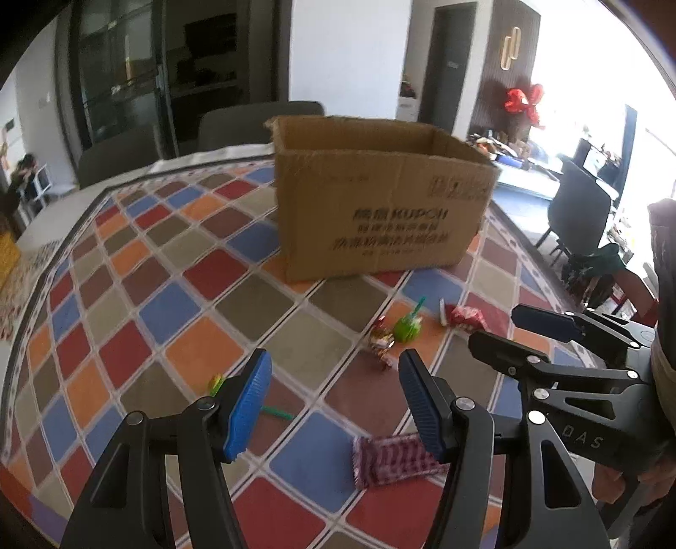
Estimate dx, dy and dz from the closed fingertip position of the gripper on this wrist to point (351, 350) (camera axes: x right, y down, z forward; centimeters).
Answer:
(1.6, 2.5, 11.0)

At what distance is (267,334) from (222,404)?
17.1cm

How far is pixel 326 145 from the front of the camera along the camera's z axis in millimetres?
300

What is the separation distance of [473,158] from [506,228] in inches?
9.13

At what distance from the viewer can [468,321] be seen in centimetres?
24.9

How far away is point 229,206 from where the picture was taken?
390 mm

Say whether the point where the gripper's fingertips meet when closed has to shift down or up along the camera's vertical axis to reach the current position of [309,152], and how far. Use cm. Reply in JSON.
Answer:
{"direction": "up", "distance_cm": 13.7}

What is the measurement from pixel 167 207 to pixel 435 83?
141.04 inches

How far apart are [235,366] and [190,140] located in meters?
3.541

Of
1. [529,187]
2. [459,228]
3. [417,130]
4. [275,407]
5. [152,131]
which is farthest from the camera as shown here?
[529,187]

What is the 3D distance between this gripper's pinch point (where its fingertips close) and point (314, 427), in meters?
0.102

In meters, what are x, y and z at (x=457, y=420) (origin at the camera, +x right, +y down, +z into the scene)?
(0.039, 0.043, 0.069)

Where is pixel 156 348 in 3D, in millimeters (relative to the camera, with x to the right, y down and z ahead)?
(-186, 64, 220)

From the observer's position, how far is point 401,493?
15.4cm

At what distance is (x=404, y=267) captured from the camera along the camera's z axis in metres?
0.303

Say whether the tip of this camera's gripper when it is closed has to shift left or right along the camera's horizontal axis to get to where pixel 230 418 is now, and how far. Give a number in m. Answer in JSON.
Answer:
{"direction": "left", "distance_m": 0.033}

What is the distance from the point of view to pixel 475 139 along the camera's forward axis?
1.863 metres

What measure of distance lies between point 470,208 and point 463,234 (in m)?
0.037

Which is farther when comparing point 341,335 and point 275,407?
point 341,335

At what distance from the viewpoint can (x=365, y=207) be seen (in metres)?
0.224

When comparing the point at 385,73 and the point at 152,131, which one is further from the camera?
the point at 385,73

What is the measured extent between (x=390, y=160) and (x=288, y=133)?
0.526 ft

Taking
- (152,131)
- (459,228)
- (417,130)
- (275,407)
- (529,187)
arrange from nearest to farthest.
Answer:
(275,407)
(459,228)
(417,130)
(152,131)
(529,187)

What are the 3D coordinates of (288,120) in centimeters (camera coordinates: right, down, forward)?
(-5.6, -20.3, 26.6)

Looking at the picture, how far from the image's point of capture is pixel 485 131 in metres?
1.886

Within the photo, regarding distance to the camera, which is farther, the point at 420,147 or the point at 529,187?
the point at 529,187

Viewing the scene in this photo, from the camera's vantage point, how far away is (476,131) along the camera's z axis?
6.391ft
